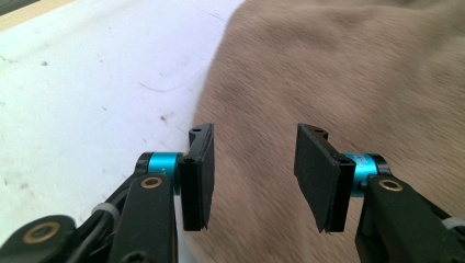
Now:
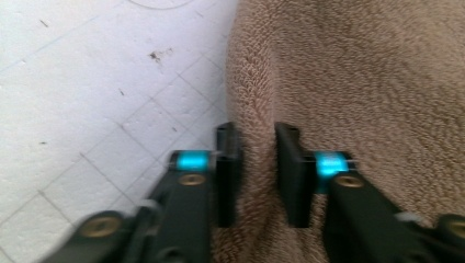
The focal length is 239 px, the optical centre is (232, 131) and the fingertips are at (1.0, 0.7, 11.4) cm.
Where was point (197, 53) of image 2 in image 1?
[189, 113]
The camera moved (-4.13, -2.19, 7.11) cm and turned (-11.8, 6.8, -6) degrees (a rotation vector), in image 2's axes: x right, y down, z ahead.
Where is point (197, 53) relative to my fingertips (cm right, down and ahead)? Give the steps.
Match in image 1: (189, 113)
Lens distortion: small
Corrected for the turn = (189, 113) rotated by (11.8, -6.8, 6) degrees = (161, 54)
Parallax in x = 161 − 197 = -36 px
Pixels from centre = 161 − 232 = -71 px
Depth = (focal length × move right − pixels from centre × move ahead) ÷ parallax = (239 × (-4.13) − (-71) × 7.11) ÷ (-36) = (-987.07 − (-504.81)) ÷ (-36) = -482.26 ÷ (-36) = 13.4 cm
Right of the camera = (x − centre x) × depth ÷ focal length = (197 − 232) × 13.4 ÷ 239 = -2.0 cm
Down from the camera = (y − centre y) × depth ÷ focal length = (53 − 131) × 13.4 ÷ 239 = -4.4 cm
From the fingertips = (right, down, depth) − fingertips = (-2.0, -4.4, 13.4) − (1.0, 0.7, 11.4) = (-3.0, -5.1, 2.0) cm
If I closed now, would that point be between the fingertips? no
